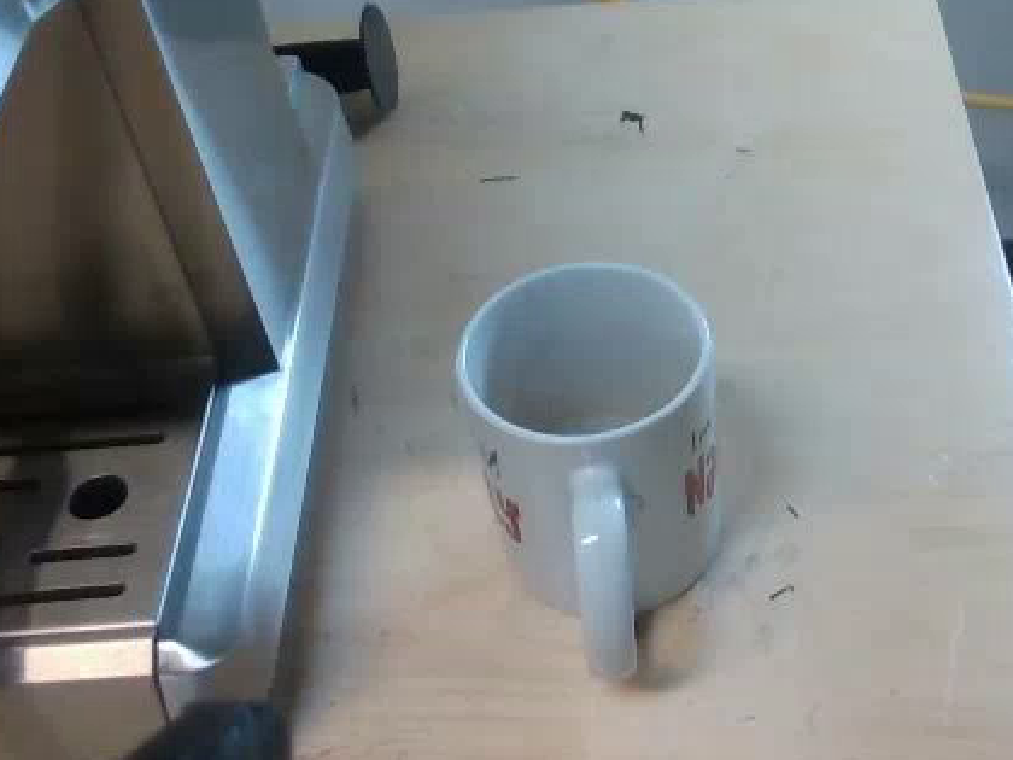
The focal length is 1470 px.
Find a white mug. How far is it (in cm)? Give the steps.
Location: (589, 358)
Edge pixels: (581, 263), (594, 671)
Size in pixels = sqrt((594 - 581)**2 + (671 - 263)**2) = 408 px
True size ~ 13.8 cm
Distance from the camera = focal length * true size / size in pixels = 1470 * 13.8 / 408 = 49.7 cm
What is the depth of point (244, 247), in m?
0.508
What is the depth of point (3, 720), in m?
0.453
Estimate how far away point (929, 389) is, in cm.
57.9
